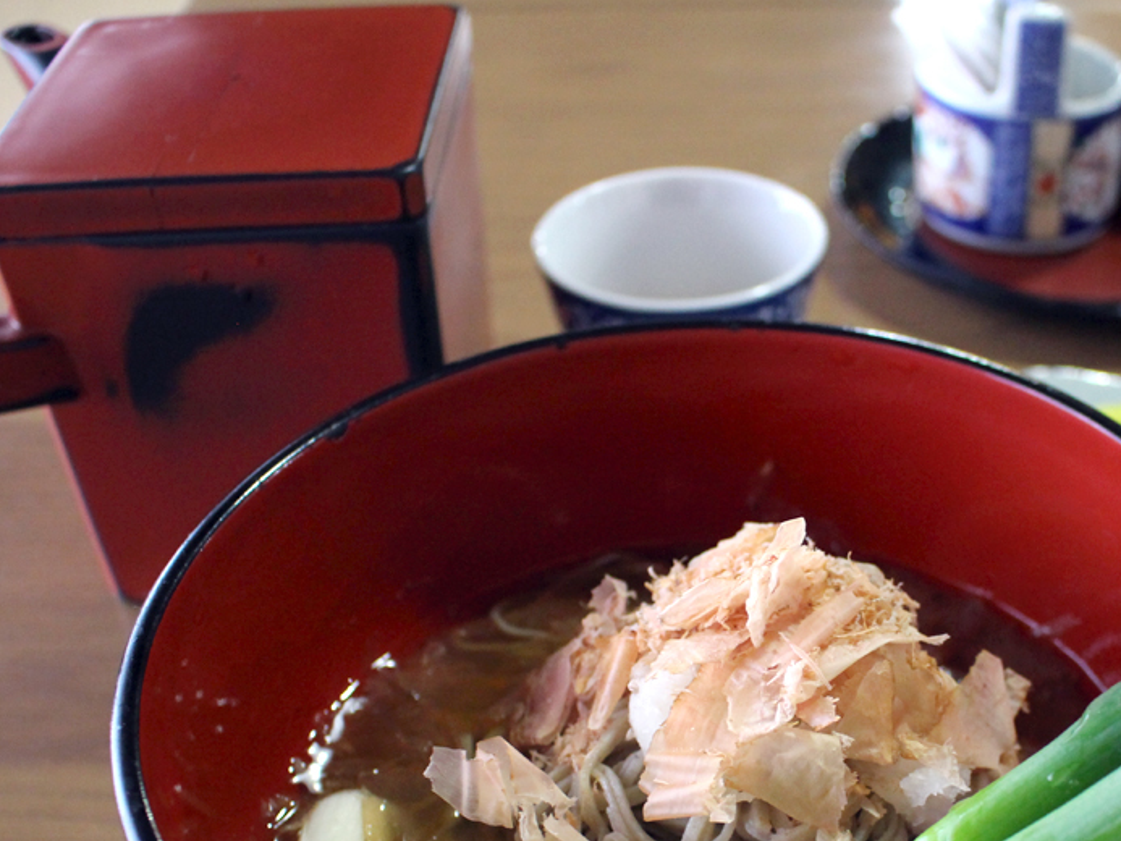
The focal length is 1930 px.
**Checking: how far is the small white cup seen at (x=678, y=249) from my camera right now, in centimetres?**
approx. 52.5 cm

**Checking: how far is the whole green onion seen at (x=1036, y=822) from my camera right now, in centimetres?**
approx. 29.5 cm

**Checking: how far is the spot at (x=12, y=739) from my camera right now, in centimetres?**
approx. 40.6 cm

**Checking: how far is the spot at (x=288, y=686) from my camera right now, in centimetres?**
approx. 35.9 cm

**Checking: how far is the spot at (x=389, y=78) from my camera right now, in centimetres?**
approx. 41.0 cm

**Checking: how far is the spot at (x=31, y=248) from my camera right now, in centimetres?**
approx. 37.9 cm

